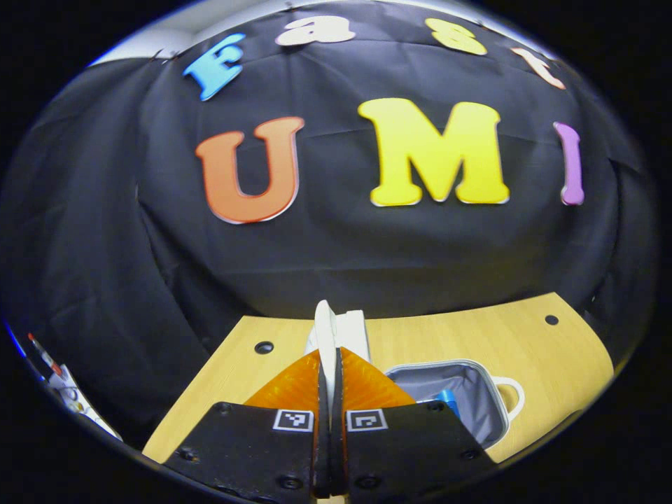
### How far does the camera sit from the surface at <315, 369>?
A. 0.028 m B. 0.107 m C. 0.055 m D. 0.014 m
B.

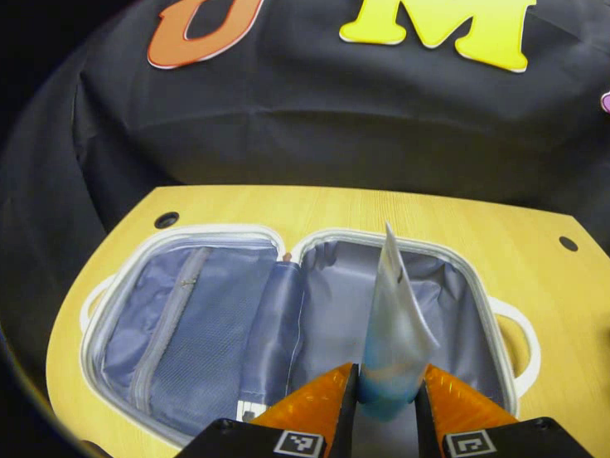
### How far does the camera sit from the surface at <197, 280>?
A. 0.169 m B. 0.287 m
B.

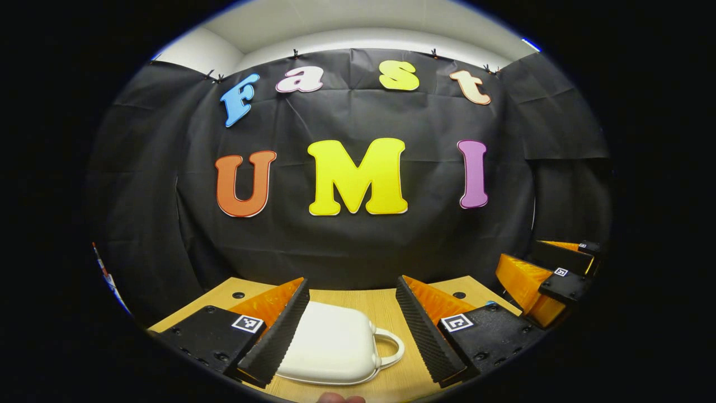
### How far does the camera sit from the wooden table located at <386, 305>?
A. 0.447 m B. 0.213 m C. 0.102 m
A.

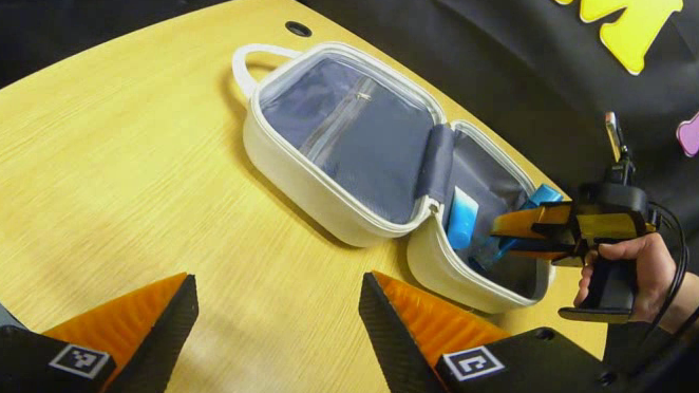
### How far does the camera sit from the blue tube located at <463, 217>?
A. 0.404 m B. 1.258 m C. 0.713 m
A.

